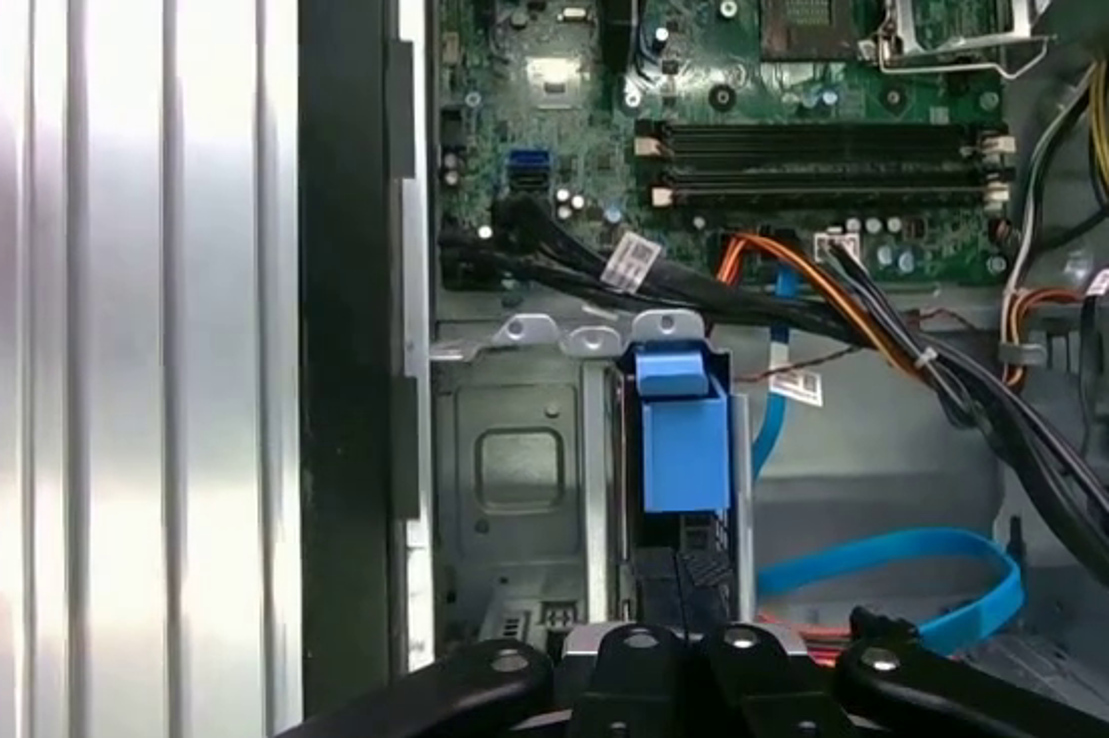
Quick check: width of the blue bracket located at (681, 395) (m)? Answer: 0.021 m
How long is the blue bracket located at (681, 395) physically (m)? Answer: 0.039 m
Work out how far the blue bracket located at (681, 395) is from the camera's viewpoint. Measure in m. Answer: 0.193 m
